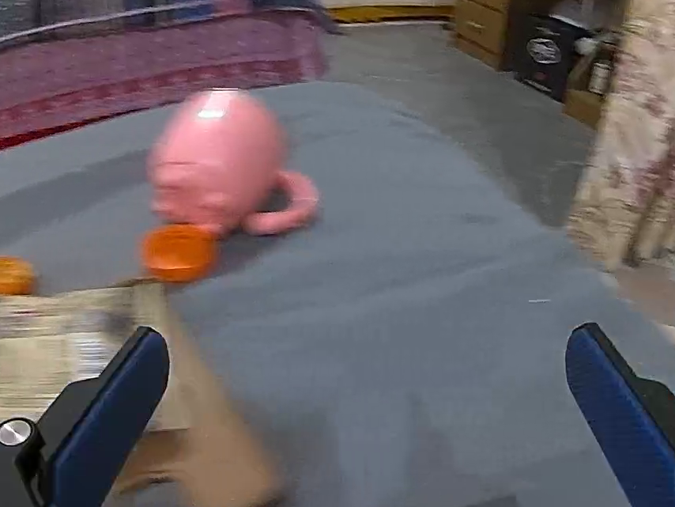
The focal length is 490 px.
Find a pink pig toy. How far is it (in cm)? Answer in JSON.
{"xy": [216, 160], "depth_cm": 27.0}
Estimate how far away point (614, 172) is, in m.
0.838
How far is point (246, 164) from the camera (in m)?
0.283
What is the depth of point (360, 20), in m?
2.634
